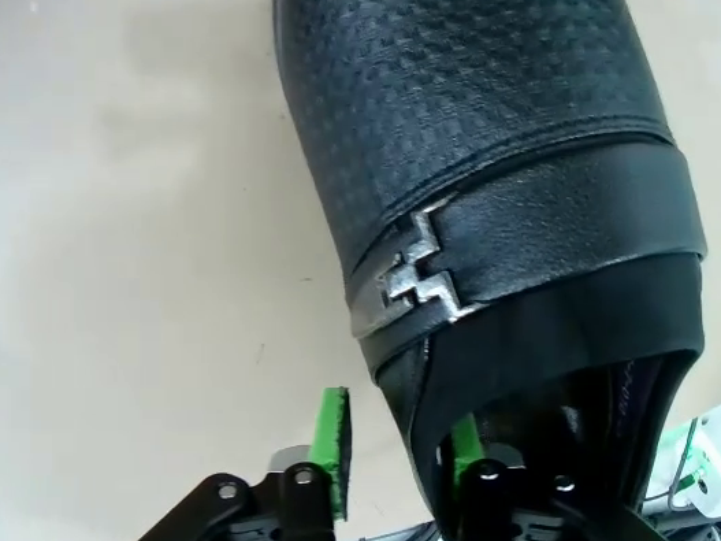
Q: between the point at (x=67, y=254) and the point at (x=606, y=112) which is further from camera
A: The point at (x=67, y=254)
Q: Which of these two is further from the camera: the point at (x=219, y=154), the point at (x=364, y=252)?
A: The point at (x=219, y=154)
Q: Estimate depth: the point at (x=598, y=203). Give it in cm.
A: 7.8 cm
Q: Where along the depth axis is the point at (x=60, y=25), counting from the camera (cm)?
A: 12.5 cm
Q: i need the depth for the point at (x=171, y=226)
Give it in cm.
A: 15.9 cm
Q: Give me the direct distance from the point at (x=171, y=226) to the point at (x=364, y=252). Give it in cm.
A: 8.3 cm
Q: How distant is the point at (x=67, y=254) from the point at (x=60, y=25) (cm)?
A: 8.0 cm
